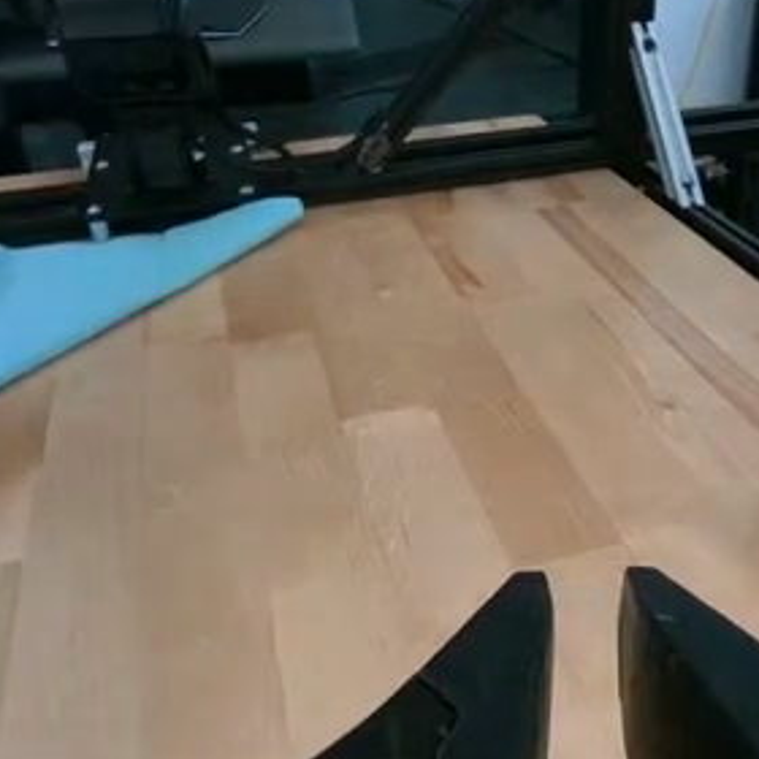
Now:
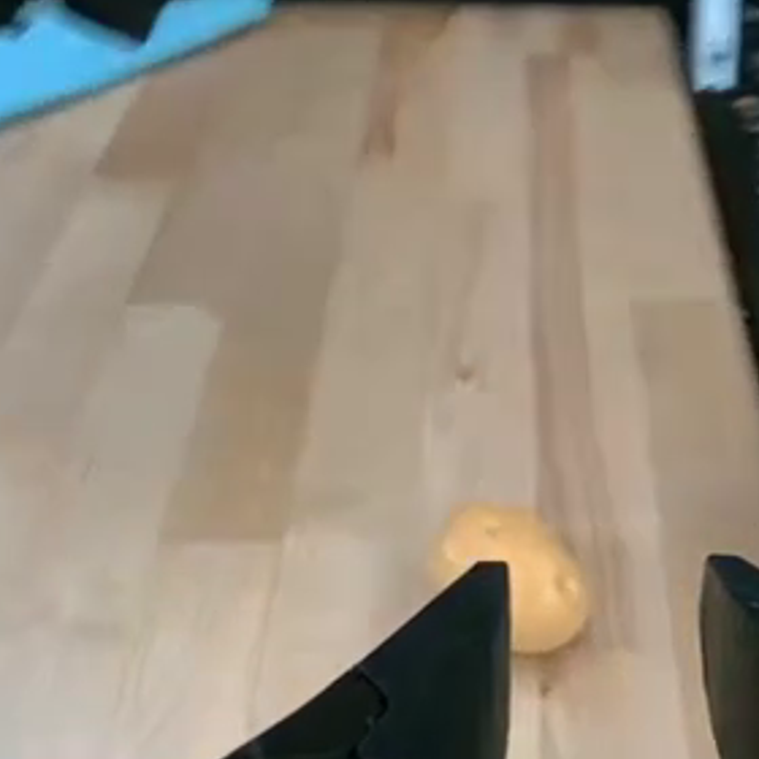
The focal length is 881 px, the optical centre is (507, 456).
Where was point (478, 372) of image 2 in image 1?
[677, 401]
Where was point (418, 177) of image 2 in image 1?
[516, 294]
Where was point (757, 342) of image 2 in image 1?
out of view
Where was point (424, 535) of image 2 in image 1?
[729, 508]
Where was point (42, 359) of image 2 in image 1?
[293, 472]
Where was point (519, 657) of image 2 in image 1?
out of view
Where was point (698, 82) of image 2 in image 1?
[681, 203]
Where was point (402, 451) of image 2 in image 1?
[662, 461]
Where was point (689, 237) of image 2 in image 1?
[752, 292]
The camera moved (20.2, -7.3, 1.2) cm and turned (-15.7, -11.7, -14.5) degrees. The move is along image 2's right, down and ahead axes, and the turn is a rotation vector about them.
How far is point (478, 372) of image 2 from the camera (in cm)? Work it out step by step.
Match in image 1: (677, 401)
Lens distortion: small
Corrected for the turn = (677, 401) rotated by (15.7, 11.7, 14.5) degrees = (930, 213)
Disparity in x = 930 - 478 = 452 px
Pixels from centre = 930 - 507 = 423 px
Depth = (focal length * move right - pixels from centre * move ahead) / disparity = (881 * 20.2 - 423 * 1.2) / 452 = (17796.2 - 507.6) / 452 = 17288.6 / 452 = 38.2 cm
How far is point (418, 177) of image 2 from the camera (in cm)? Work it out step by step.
Match in image 1: (516, 294)
Lens distortion: small
Corrected for the turn = (516, 294) rotated by (15.7, 11.7, 14.5) degrees = (787, 50)
Disparity in x = 787 - 418 = 369 px
Pixels from centre = 787 - 507 = 280 px
Depth = (focal length * move right - pixels from centre * move ahead) / disparity = (881 * 20.2 - 280 * 1.2) / 369 = (17796.2 - 336) / 369 = 17460.2 / 369 = 47.3 cm
